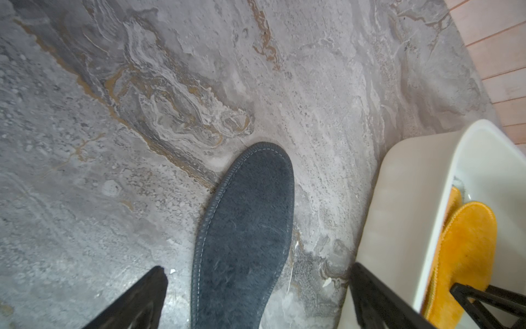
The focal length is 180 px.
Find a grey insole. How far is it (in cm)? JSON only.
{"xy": [244, 227], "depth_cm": 15.3}
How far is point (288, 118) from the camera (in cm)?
16.7
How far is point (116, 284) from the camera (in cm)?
12.6
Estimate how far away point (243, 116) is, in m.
0.151
